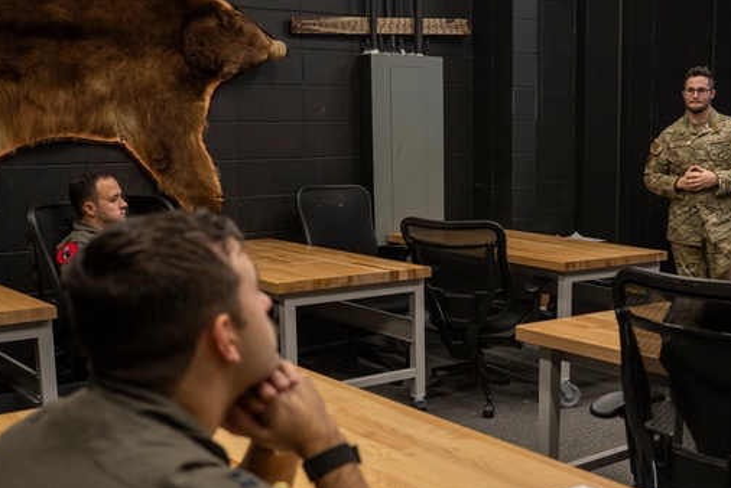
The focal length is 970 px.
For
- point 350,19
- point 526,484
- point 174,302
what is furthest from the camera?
point 350,19

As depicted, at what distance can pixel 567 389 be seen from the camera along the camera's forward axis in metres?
4.63

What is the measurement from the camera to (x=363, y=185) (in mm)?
5872

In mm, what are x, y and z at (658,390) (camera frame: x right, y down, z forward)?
(669, 336, 2154)

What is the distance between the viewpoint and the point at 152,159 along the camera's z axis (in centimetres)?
529

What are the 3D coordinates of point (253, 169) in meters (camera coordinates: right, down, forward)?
(-0.61, -0.41, 5.59)

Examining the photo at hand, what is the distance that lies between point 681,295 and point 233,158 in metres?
3.85

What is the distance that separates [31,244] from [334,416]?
2.73 m

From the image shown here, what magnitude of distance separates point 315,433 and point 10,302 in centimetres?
263

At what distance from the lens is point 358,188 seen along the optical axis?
5.66 m

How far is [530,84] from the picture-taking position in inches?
240

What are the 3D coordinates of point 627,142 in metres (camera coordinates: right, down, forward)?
(1.91, -0.75, 6.95)

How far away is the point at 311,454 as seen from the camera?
1.16 meters

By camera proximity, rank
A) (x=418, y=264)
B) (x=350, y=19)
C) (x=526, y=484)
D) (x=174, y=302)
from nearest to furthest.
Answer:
(x=174, y=302), (x=526, y=484), (x=418, y=264), (x=350, y=19)

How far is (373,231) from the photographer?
567 cm

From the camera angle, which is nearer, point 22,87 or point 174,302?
point 174,302

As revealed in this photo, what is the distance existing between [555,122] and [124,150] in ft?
9.26

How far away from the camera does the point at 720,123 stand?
5385 mm

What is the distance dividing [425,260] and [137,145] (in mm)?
1633

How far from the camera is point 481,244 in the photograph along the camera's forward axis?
4.41 m

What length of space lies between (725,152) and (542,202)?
1460mm

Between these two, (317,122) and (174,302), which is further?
(317,122)
